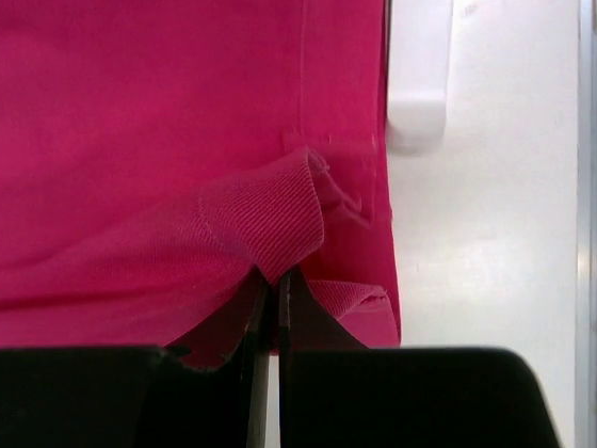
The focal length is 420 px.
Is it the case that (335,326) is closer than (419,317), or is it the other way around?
(335,326)

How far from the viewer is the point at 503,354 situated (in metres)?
0.034

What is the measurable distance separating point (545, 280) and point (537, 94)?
0.109m

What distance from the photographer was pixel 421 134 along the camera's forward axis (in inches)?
8.84

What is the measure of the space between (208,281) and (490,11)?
19.2 centimetres

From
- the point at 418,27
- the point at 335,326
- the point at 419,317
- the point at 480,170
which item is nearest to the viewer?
the point at 335,326

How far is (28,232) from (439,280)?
9.10 inches

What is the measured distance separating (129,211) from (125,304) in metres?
0.045

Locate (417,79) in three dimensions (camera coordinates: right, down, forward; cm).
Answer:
(5.9, -7.1, 20.7)

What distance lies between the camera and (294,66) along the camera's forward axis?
0.660 ft

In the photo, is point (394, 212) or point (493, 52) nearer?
point (493, 52)

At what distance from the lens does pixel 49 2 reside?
191 millimetres

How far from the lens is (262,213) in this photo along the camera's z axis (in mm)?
141

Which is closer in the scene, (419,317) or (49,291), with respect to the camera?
(49,291)

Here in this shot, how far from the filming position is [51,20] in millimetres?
194

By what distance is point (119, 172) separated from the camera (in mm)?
206

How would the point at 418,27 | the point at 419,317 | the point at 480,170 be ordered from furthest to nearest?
the point at 419,317, the point at 480,170, the point at 418,27

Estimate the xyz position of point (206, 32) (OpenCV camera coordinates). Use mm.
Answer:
(-44, -92, 200)

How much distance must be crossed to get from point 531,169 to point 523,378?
9.15 inches

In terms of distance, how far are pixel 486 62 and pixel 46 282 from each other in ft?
0.822

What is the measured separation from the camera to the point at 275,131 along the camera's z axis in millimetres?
204

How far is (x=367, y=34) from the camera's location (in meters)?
0.198

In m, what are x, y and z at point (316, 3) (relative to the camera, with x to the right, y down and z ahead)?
(0.008, -0.104, 0.195)
